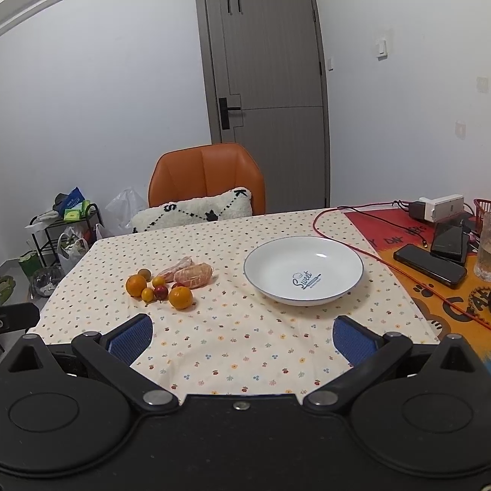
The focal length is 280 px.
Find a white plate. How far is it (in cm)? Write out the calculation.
Location: (303, 271)
Endpoints: (244, 271), (362, 271)
Size in pixels = 362 - 244 = 118 px
Physical size ≈ 20.2 cm
Distance = focal length * physical size / size in pixels = 280 * 20.2 / 118 = 47.9 cm
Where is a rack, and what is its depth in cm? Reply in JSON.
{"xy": [89, 217], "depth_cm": 194.6}
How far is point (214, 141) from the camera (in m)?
1.946
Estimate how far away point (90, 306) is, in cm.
47.9
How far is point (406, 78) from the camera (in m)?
0.884
